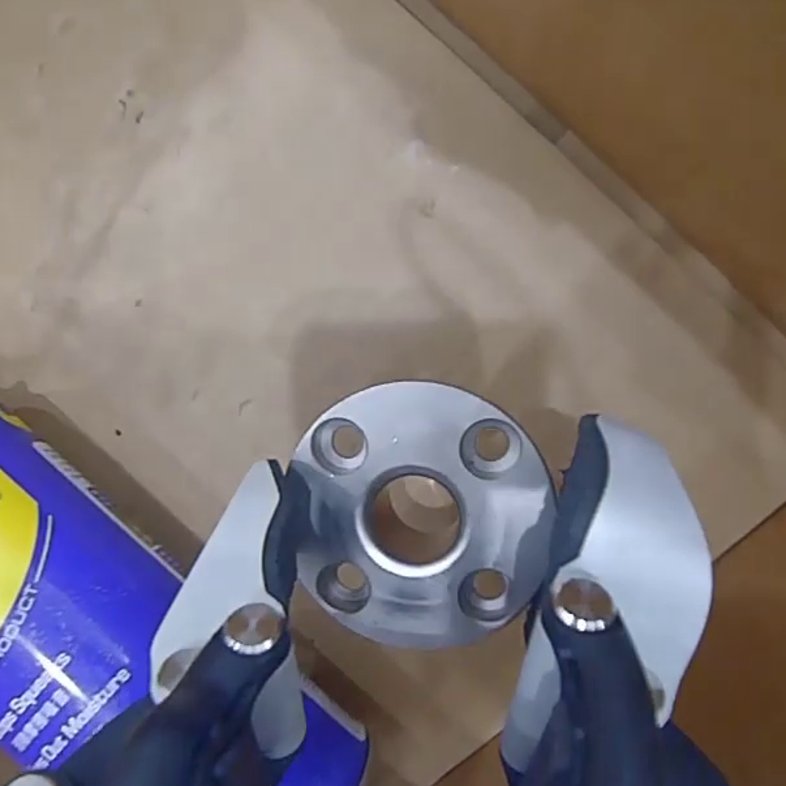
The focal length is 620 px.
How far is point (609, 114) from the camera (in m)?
0.12
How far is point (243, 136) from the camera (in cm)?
16.3
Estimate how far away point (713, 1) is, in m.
0.07
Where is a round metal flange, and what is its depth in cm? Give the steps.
Position in the image: (424, 548)
Edge pixels: (418, 380), (432, 648)
Apparent span = sqrt((432 - 418)**2 + (648 - 380)**2) = 268 px
Actual span ~ 5.2 cm
Depth = focal length * actual span / apparent span = 620 * 5.2 / 268 = 12.0 cm
